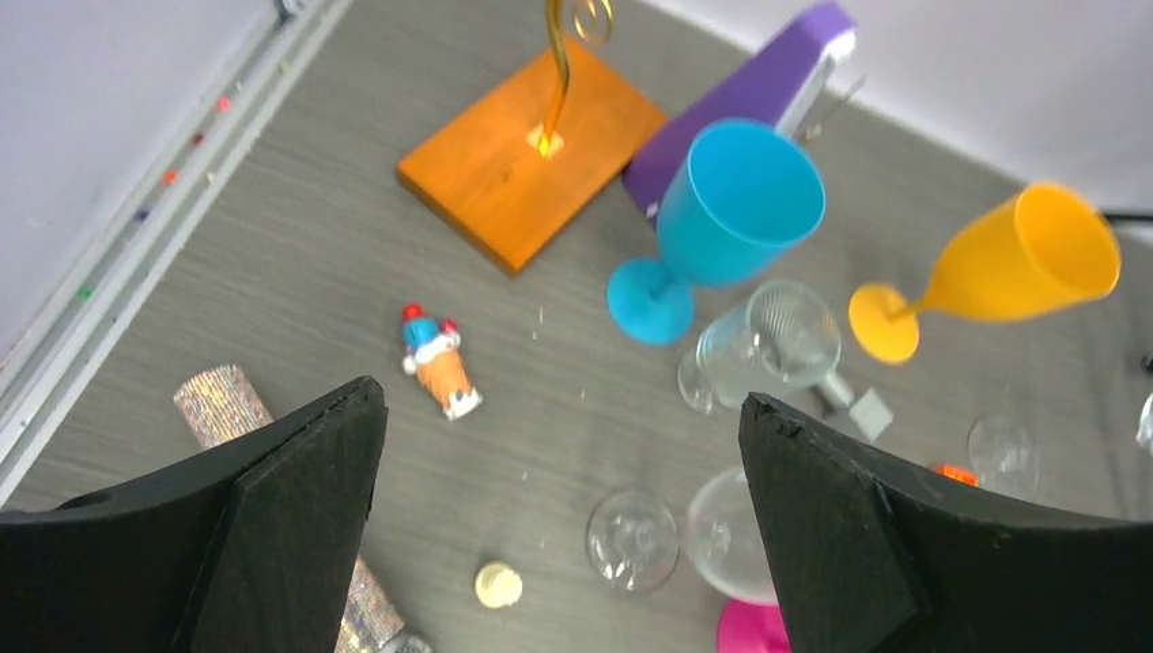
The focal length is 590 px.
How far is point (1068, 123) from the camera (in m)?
0.61
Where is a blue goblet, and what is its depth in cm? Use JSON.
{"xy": [743, 207], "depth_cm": 38.2}
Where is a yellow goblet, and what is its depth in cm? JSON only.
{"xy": [1031, 261], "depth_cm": 36.6}
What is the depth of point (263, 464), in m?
0.09
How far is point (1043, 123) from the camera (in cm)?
61.4
